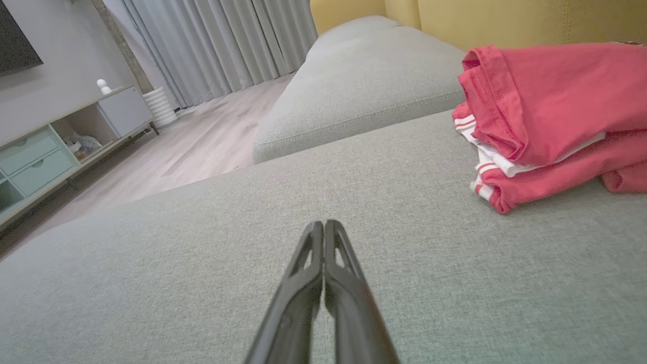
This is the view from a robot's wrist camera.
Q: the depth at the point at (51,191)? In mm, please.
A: I'd say 1778 mm.
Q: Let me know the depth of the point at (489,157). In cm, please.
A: It's roughly 24.2 cm from the lens.
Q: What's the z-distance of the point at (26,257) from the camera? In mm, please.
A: It's about 427 mm away.
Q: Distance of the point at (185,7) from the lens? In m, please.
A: Estimated at 3.298 m.
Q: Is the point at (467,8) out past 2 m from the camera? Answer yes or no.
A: No.
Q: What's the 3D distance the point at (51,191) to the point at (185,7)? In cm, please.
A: Looks like 246.3 cm.
